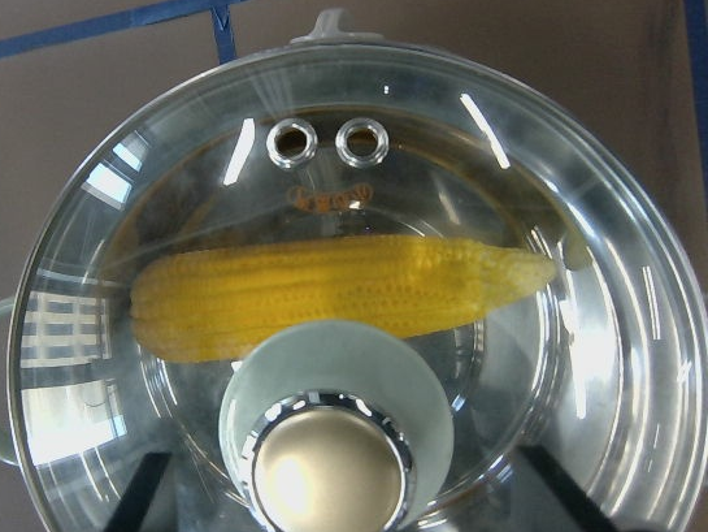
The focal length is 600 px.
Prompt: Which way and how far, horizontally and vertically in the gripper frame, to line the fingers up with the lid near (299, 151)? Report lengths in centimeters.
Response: Left: 1.1 centimeters, up: 8.7 centimeters

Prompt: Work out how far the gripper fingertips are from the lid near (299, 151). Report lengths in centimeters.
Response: About 11.8 centimeters

